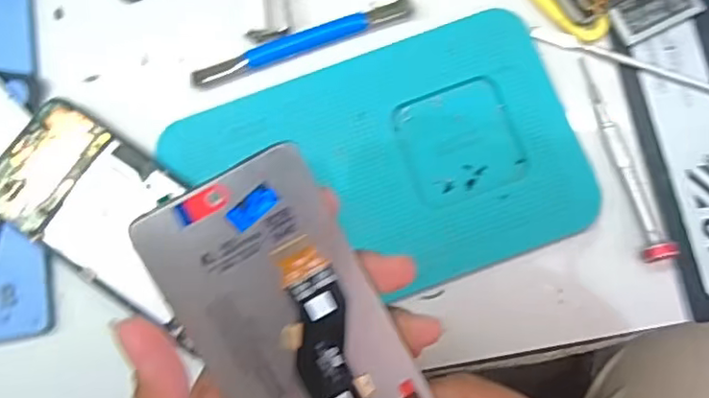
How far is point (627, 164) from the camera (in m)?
0.33
